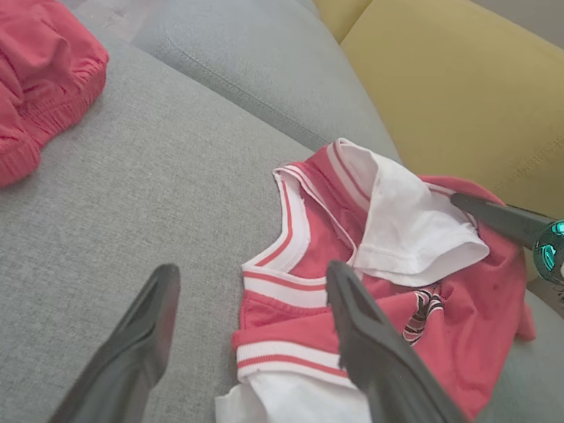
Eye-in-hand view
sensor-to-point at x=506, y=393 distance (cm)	30.7
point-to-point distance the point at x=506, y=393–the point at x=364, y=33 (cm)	134.9
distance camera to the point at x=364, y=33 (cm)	140.3
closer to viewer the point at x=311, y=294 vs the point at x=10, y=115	point at x=10, y=115
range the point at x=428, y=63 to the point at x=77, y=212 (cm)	99.8
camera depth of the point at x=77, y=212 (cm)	18.3
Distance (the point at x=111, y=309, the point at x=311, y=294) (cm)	11.4
